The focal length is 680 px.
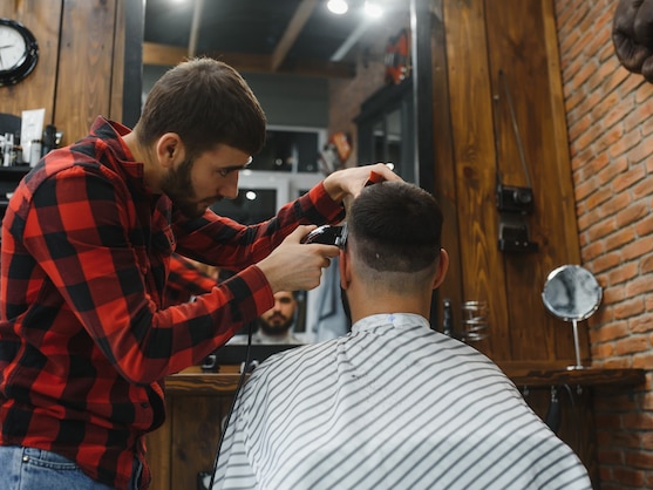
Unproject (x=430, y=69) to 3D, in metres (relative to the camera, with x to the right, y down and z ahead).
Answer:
(0.50, -0.84, 3.23)

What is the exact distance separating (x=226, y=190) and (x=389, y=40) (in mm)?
2353

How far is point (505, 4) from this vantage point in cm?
353

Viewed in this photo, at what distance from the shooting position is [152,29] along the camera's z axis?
309cm

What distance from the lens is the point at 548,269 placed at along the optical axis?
3.22 meters

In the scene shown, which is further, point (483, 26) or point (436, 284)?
point (483, 26)

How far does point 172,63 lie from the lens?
3026 millimetres

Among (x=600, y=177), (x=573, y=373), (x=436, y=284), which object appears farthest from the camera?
(x=600, y=177)

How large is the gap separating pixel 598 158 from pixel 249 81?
1.77 m

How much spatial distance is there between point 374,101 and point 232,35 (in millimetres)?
836

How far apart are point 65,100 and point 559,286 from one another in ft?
7.57

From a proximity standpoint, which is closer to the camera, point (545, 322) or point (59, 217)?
point (59, 217)

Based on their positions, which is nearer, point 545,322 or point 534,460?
point 534,460

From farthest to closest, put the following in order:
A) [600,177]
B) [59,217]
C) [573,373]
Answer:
[600,177] → [573,373] → [59,217]

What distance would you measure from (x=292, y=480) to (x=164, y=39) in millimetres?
2474

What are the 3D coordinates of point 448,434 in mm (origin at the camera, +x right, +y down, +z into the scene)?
(228, 355, 1268)

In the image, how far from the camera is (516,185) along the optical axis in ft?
10.8

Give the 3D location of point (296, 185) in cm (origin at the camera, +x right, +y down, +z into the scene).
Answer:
(-16, -31, 359)

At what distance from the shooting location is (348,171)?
5.71ft

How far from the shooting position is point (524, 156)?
3.32 metres

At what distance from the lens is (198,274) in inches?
113

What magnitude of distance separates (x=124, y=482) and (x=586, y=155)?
2712mm

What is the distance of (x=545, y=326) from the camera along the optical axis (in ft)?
10.4
